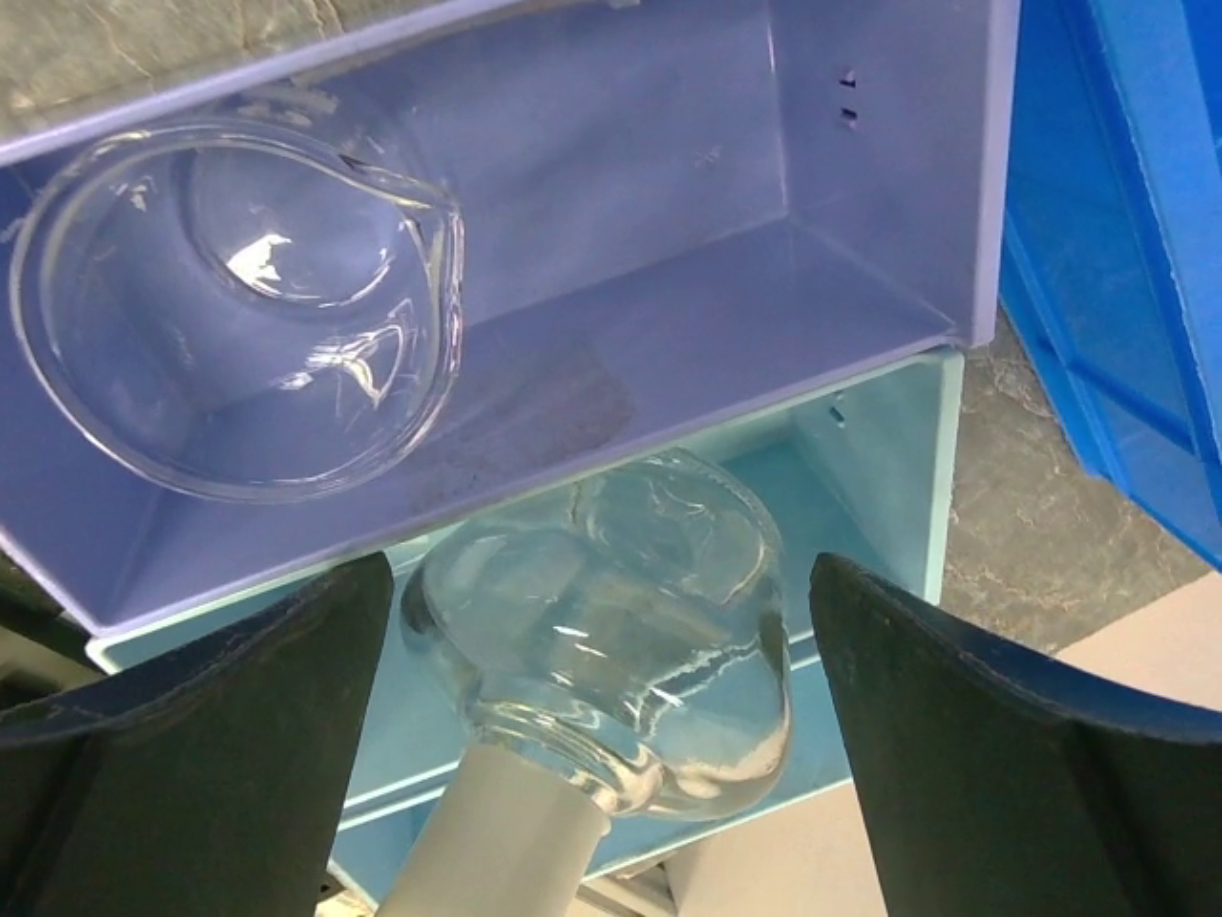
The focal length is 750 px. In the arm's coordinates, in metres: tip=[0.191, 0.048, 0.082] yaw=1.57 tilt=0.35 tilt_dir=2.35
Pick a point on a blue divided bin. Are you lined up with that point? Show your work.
Blue divided bin: pixel (1156, 71)
Where the gripper would land: (597, 564)
Error right in the picture ~ 0.075 m
Error up in the picture ~ 0.087 m
Picture right, in the arm's axes = (cos(yaw), sin(yaw)) = (cos(1.57), sin(1.57)) = (0.001, 1.000)
Picture up, in the arm's axes = (-sin(yaw), cos(yaw)) = (-1.000, 0.001)
Move = error right * picture right + error up * picture up = 0.075 * (0.001, 1.000) + 0.087 * (-1.000, 0.001) = (-0.087, 0.075) m
New position = tip + move = (0.191, 0.048) + (-0.087, 0.075) = (0.104, 0.123) m
Distance to move = sqrt((-0.087)**2 + 0.075**2) = 0.115 m
Lined up (within 0.02 m)? 0.115 >= 0.02, so no
